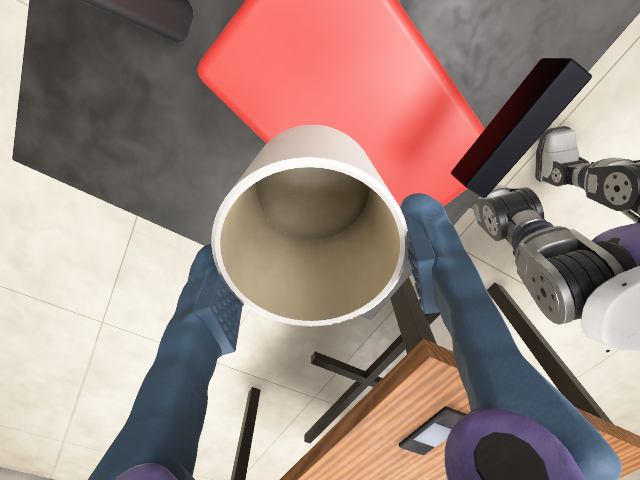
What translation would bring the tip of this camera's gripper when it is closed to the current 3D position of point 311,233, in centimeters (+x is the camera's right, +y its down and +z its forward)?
(-0.4, -0.8, 4.9)

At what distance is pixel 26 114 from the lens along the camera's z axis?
0.38 metres

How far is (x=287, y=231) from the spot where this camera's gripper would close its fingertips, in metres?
0.05

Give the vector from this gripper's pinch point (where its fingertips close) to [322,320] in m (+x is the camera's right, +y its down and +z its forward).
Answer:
(0.002, 0.028, -0.004)

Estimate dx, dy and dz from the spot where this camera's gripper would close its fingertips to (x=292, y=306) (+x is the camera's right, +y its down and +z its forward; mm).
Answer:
(-11, 24, 2)

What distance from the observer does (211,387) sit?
1839 mm

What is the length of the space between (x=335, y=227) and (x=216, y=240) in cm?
8.4

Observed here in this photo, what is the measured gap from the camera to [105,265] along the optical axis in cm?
142.3

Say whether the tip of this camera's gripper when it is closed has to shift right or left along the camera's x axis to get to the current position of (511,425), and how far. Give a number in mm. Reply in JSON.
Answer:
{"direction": "right", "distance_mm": 31}

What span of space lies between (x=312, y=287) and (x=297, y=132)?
7.0cm

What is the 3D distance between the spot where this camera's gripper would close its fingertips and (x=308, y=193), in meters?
0.05

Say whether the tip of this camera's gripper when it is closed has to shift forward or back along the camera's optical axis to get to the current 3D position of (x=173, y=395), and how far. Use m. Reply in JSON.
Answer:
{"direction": "back", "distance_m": 0.056}

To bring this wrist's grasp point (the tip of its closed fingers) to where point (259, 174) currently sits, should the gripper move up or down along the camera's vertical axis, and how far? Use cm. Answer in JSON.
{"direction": "up", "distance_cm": 2.5}

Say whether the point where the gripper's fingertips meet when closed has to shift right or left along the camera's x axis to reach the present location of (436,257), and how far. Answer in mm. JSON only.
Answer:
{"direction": "right", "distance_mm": 35}

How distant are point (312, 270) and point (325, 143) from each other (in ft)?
0.22

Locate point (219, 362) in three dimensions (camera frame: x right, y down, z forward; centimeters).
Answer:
(-54.1, 65.9, 173.7)

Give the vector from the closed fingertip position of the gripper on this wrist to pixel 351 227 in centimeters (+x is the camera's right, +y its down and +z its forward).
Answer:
(1.8, -1.2, 4.4)

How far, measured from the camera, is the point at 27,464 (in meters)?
2.24

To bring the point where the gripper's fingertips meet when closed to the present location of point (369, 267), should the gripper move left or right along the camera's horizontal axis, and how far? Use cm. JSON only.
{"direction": "right", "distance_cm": 2.3}

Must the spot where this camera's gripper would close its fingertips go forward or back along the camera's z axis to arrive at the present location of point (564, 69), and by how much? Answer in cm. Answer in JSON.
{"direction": "forward", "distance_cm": 5.2}
